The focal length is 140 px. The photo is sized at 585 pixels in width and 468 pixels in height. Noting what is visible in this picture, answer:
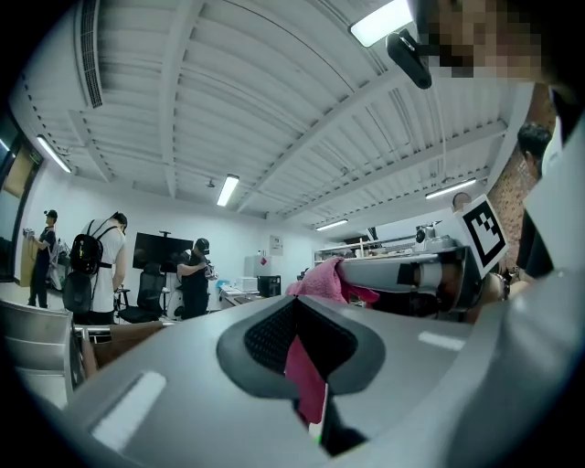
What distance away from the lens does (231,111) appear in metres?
1.41

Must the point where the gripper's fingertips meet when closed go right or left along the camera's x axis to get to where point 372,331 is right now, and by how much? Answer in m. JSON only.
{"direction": "right", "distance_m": 0.029}

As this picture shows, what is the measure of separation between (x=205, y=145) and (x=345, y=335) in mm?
2687

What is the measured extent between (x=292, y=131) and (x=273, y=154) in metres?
0.53

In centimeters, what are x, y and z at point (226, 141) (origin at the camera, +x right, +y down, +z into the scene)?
(-107.4, -132.8, 182.3)

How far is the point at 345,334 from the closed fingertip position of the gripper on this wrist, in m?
0.06

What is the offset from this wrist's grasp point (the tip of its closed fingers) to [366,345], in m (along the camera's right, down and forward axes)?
(0.023, -0.002, -0.065)

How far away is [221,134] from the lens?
1707mm

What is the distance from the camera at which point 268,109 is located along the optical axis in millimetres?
1448

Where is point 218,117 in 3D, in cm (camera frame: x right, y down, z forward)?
(-105.2, -148.6, 144.6)

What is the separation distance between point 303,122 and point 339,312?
2.18m

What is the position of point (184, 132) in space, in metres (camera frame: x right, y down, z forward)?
(-1.691, -1.425, 1.522)

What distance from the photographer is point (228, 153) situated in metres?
2.04

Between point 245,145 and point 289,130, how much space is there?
742 mm

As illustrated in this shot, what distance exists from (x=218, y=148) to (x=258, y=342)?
2.61 m

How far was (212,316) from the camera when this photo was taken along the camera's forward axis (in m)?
0.07

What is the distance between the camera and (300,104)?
1.41 m

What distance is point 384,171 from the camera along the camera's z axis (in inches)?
93.89

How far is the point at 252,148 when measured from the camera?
6.625 ft

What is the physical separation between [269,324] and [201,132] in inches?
99.34

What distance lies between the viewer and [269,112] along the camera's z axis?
150.2cm
